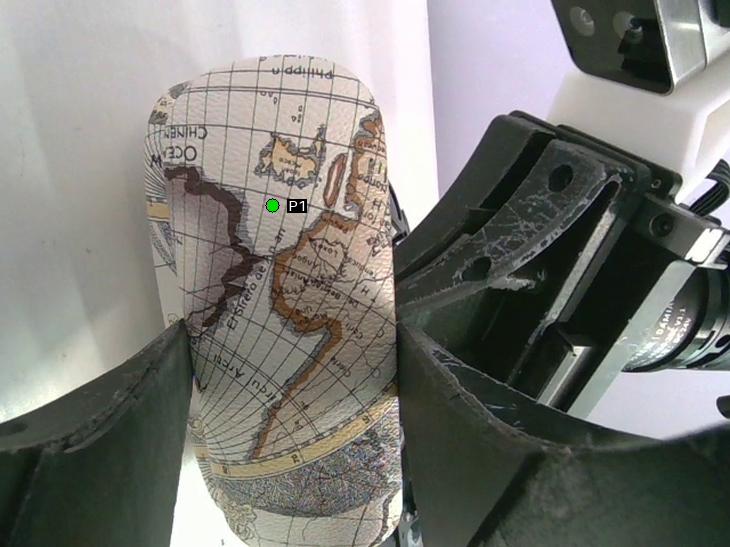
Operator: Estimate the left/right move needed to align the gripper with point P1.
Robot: Maybe 6 millimetres to the left.
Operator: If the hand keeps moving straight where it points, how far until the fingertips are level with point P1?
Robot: About 11 millimetres, forward only.
